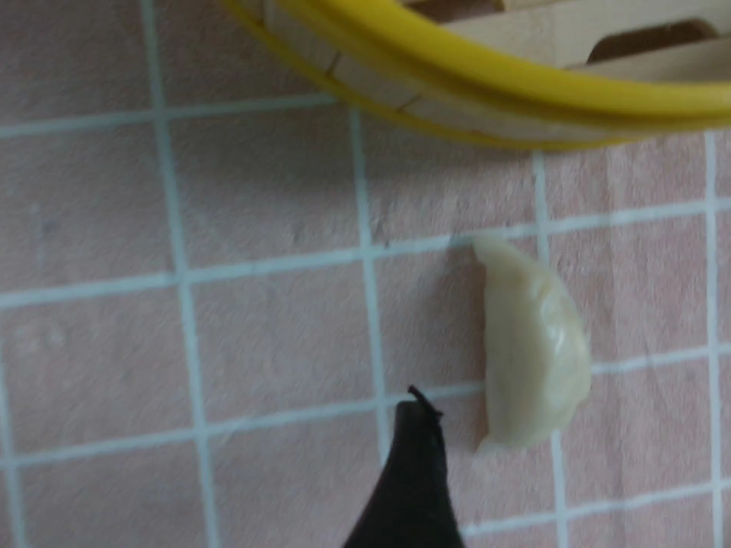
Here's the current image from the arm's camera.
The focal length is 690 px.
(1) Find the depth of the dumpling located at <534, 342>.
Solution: The camera is 7.4 inches from the dumpling located at <534, 342>.
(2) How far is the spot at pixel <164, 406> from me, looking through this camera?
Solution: 7.2 inches, roughly.
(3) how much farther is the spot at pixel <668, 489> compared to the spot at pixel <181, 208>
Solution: It's 1.2 inches farther away.
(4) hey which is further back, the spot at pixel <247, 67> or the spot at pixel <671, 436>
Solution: The spot at pixel <671, 436>, it's more distant.
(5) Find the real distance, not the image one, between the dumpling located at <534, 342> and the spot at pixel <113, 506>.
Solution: That's roughly 4.8 inches.
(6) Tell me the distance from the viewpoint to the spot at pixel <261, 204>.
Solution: 7.2 inches, roughly.
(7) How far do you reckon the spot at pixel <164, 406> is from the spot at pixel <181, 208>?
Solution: It's about 2.1 inches.
